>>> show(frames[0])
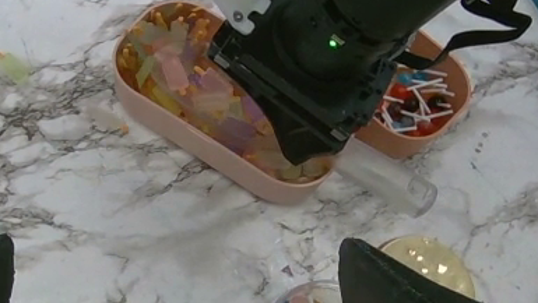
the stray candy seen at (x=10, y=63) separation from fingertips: 35.4 cm
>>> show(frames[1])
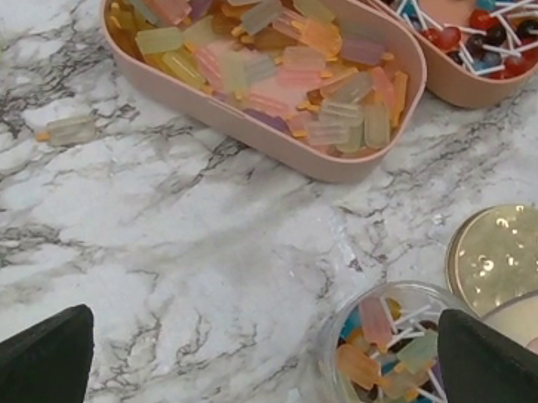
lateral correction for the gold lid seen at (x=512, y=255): right
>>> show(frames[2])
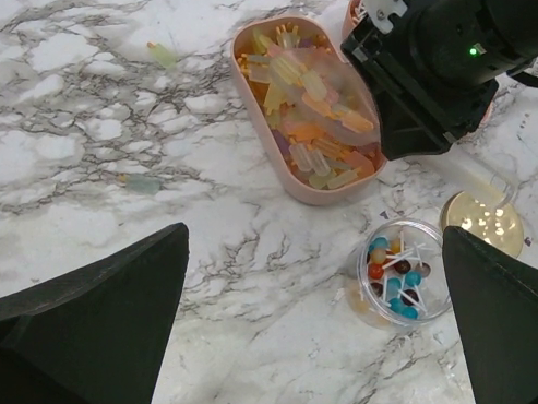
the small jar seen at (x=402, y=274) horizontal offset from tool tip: right: 6.8 cm
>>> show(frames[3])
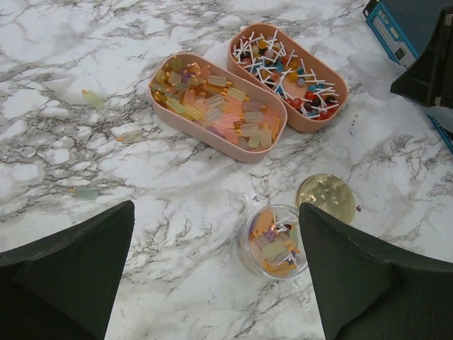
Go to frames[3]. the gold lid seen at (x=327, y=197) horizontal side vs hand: right
